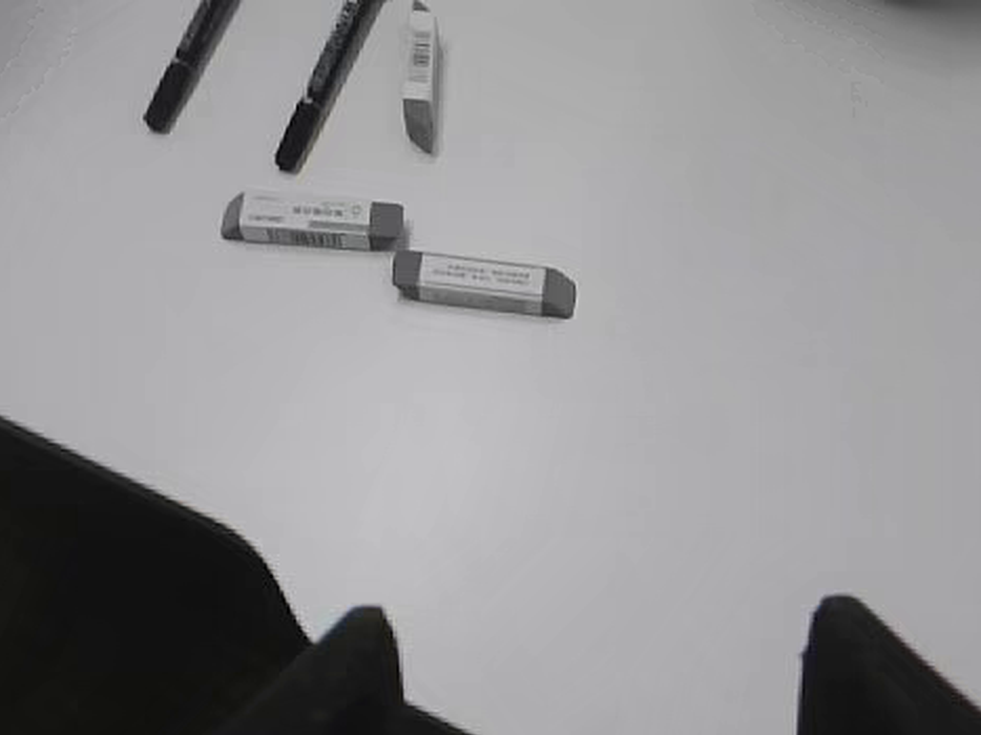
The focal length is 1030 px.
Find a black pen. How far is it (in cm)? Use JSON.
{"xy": [188, 64], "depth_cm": 39.7}
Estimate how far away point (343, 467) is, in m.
0.341
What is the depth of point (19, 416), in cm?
33.9
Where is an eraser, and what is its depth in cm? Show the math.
Position in the image: (431, 278)
Edge pixels: (394, 273), (574, 295)
Span in the image = sqrt((574 - 394)^2 + (295 - 273)^2) = 181 px
Actual span: about 6.3 cm
Distance = focal length * actual span / span in the image = 1030 * 6.3 / 181 = 35.9 cm
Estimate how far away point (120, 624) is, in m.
0.981
